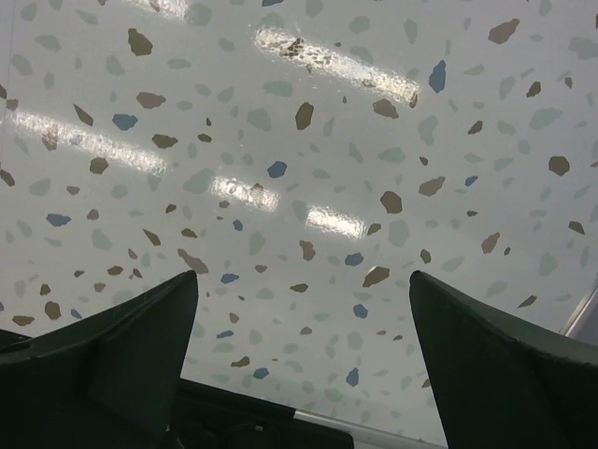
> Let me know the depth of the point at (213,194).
That's 29.7 cm.
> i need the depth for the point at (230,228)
It's about 30.6 cm away.
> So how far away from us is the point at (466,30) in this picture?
Roughly 26.0 cm from the viewpoint.
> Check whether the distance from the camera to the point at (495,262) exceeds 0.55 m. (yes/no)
No.
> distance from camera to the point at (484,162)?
Roughly 29.1 cm from the viewpoint.
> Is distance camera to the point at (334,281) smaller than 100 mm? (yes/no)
No.
